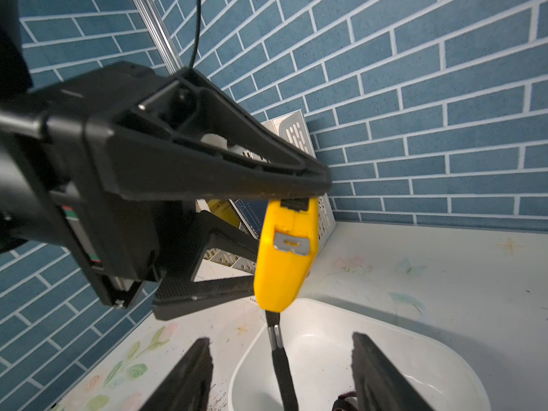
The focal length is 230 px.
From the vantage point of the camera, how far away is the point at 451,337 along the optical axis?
29.2 cm

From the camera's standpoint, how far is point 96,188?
0.073 meters

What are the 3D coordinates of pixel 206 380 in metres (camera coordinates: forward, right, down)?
(0.086, -0.026, 0.062)

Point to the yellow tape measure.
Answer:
[287, 256]

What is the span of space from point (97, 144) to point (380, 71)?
0.486 m

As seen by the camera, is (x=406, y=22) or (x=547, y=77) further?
(x=406, y=22)

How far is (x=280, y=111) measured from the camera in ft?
1.937

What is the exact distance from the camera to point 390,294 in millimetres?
375

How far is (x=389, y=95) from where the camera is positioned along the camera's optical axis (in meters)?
0.434

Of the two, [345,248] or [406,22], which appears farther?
[345,248]

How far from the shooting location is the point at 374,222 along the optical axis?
0.572 meters

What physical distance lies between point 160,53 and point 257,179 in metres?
0.813

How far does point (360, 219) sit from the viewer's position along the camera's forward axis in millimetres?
598

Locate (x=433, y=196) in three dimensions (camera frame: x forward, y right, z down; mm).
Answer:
(467, 325, -17)

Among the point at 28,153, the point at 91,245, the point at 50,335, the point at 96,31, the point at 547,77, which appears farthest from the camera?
the point at 96,31

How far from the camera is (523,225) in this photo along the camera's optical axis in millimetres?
394

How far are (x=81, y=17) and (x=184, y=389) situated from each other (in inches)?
32.19

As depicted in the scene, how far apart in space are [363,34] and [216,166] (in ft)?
1.544
